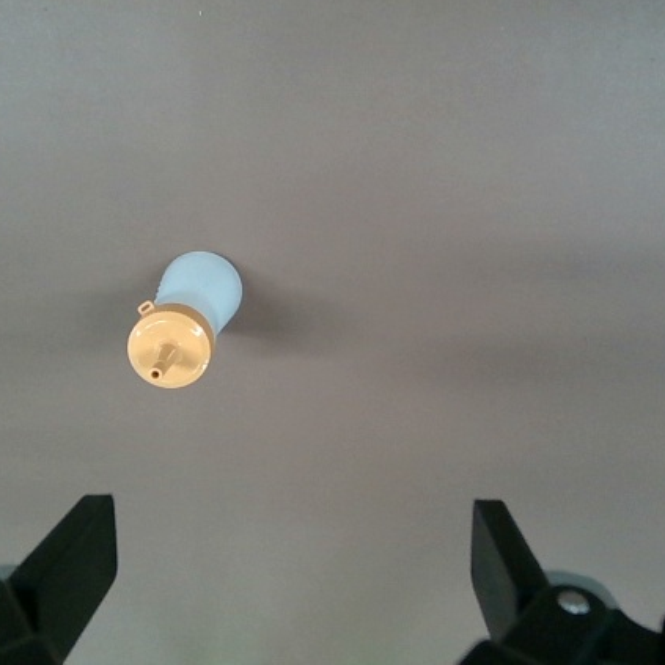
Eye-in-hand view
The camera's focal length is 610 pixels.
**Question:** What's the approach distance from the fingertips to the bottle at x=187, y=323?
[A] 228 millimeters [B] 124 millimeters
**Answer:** [A]

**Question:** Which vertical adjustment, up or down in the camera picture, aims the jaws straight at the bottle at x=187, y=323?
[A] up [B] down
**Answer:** [A]

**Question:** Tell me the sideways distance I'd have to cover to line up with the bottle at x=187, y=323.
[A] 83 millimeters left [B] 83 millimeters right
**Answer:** [A]

